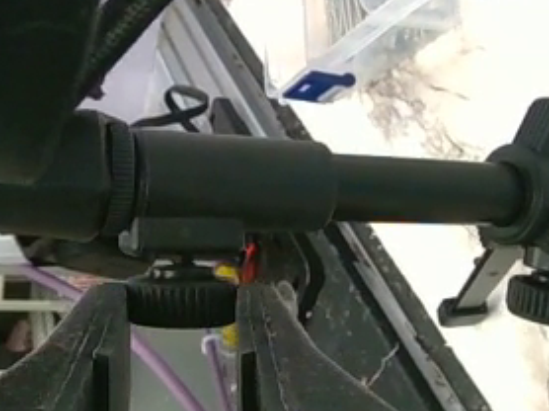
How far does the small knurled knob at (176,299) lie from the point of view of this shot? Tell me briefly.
I'd say 14.0 centimeters.

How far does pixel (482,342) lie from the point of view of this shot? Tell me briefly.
I'd say 29.1 centimeters.

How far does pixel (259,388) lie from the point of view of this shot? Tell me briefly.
I'd say 9.2 centimeters.

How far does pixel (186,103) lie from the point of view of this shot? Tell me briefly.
I'd say 56.5 centimeters.

